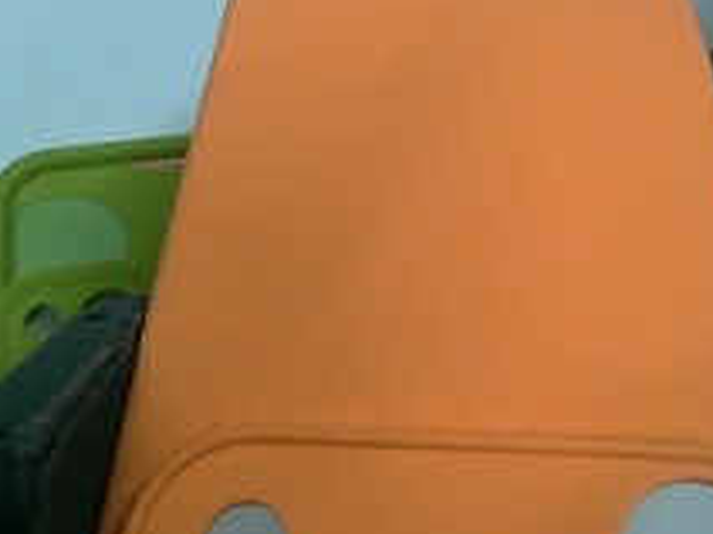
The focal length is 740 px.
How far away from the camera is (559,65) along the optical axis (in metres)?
0.098

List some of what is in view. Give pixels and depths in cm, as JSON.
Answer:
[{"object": "green case", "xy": [59, 241], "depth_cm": 17.5}]

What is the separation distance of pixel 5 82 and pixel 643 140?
0.184 metres

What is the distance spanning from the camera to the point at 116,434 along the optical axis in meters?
0.075

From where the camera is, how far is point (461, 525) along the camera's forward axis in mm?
66

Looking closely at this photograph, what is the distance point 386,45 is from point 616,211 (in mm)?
39

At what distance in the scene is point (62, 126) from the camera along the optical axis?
0.671ft

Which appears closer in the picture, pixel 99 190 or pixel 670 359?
pixel 670 359

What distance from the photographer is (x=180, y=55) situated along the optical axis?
22.0 cm

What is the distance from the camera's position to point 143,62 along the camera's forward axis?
0.218m

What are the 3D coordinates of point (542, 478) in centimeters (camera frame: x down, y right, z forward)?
(2.0, 1.8, 6.8)

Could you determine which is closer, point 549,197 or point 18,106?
point 549,197

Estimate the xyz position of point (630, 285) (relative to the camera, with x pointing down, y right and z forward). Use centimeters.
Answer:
(0.2, 3.0, 8.0)

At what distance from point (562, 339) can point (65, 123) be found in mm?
171

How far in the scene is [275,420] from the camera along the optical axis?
0.072 metres

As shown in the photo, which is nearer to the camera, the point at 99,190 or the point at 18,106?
the point at 99,190

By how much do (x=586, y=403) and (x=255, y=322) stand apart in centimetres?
3.5

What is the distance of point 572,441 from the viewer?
0.228ft
